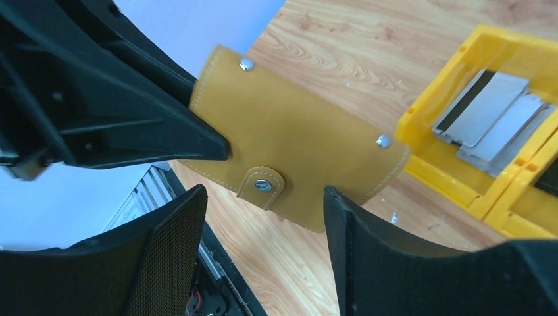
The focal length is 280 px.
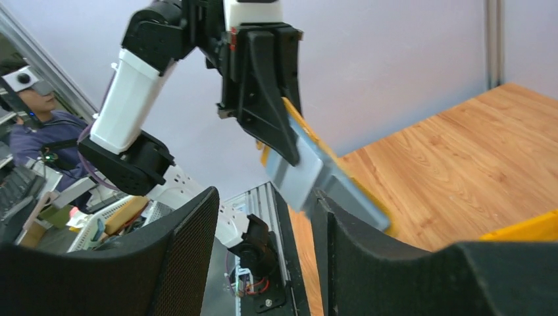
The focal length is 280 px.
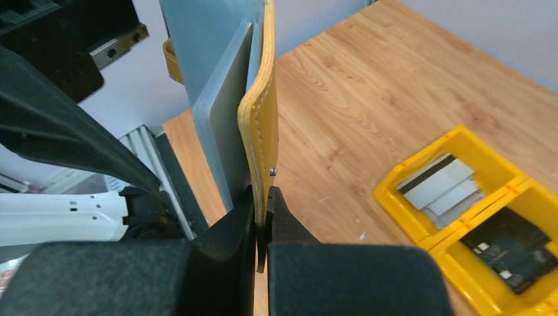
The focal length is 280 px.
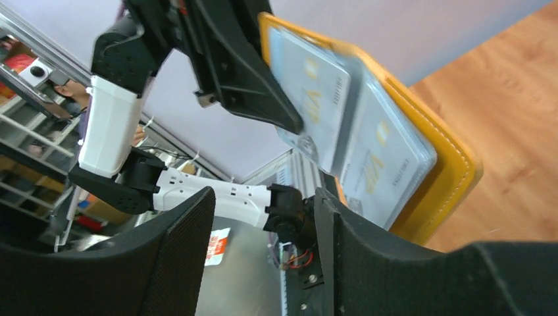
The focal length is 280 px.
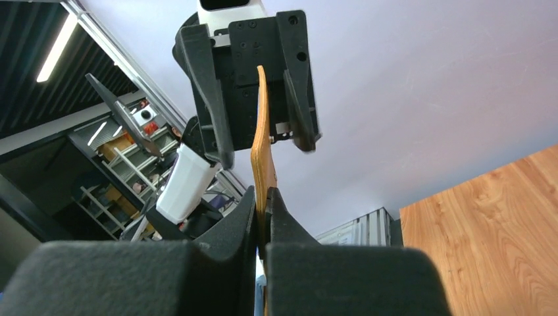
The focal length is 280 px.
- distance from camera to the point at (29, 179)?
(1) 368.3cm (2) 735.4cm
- 1
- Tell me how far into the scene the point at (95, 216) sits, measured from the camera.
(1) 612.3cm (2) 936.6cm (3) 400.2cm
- 3
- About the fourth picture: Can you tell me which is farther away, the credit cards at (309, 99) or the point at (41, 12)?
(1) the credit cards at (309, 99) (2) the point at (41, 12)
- 2
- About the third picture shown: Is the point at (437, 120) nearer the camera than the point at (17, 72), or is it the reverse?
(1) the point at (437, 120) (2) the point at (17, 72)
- 2
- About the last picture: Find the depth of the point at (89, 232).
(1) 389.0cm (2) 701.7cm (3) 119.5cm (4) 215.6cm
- 1
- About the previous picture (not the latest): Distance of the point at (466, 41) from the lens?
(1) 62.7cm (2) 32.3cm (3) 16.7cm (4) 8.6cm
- 1
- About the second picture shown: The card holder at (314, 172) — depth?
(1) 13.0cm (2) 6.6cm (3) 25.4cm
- 3
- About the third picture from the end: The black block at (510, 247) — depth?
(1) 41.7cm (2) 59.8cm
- 1
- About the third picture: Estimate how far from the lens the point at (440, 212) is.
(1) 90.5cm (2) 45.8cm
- 2
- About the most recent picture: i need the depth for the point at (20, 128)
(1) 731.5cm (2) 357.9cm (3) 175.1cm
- 2
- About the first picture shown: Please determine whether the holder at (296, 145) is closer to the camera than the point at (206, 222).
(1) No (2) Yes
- 2
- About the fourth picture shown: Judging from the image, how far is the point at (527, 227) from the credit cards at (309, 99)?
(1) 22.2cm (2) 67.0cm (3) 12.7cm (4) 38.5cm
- 4
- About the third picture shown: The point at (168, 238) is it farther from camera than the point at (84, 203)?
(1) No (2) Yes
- 2
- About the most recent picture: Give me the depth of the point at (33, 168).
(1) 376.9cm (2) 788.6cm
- 1
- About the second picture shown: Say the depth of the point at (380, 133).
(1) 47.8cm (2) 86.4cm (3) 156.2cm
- 2
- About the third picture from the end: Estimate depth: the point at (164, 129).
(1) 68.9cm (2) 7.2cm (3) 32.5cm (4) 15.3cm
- 1
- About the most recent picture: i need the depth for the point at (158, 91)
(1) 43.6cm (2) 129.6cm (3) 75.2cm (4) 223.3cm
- 3
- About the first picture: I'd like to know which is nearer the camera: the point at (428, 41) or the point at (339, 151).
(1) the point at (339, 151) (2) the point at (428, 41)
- 1
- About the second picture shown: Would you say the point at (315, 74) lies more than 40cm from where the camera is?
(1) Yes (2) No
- 1
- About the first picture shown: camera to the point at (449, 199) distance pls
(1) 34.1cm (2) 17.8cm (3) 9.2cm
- 1
